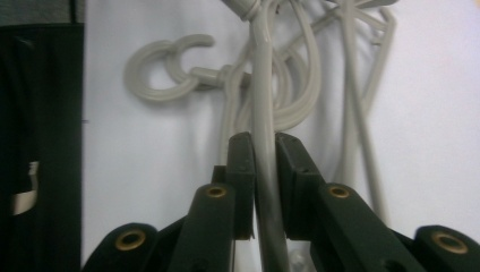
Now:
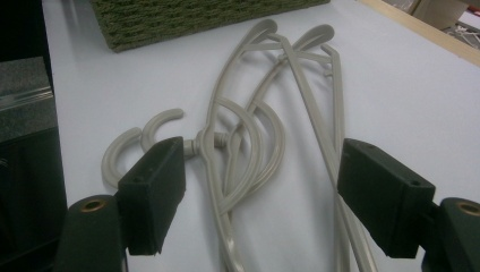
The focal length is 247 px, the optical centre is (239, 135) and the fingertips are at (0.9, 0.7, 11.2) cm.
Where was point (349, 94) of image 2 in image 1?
[390, 70]
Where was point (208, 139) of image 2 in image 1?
[235, 77]
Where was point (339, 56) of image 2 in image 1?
[396, 25]
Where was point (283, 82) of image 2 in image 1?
[325, 38]
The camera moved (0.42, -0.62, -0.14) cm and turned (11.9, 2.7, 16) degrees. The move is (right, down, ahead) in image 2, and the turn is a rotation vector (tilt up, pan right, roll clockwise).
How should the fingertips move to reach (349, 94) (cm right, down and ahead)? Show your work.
Same point in image 1: (390, 70)
Lens distortion: small
With the camera's turn undone = (390, 70) rotated by (-11.9, -2.7, -16) degrees = (353, 89)
Parallax in y = 89 − 94 = -5 px, too small to triangulate
Depth by eye ≈ 28.8 cm
Right of the camera = (x − centre x) × depth / focal length = (349 − 239) × 28.8 / 247 = 12.8 cm
Down from the camera = (y − centre y) × depth / focal length = (94 − 135) × 28.8 / 247 = -4.8 cm
Offset = (right, down, depth) − fingertips = (12.8, -4.8, 28.8) − (0.9, 0.7, 11.2) = (11.9, -5.5, 17.6) cm
Between the fingers? no
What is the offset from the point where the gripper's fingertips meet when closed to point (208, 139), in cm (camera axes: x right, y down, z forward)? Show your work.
Same point in image 1: (235, 77)
Lens distortion: small
With the camera's turn undone = (235, 77) rotated by (-11.9, -2.7, -16) degrees = (215, 133)
Parallax in x = 215 − 208 = 7 px, too small to triangulate
Depth by eye ≈ 22.9 cm
Right of the camera = (x − centre x) × depth / focal length = (208 − 239) × 22.9 / 247 = -2.9 cm
Down from the camera = (y − centre y) × depth / focal length = (139 − 135) × 22.9 / 247 = 0.4 cm
Offset = (right, down, depth) − fingertips = (-2.9, 0.4, 22.9) − (0.9, 0.7, 11.2) = (-3.8, -0.3, 11.7) cm
Between the fingers? no
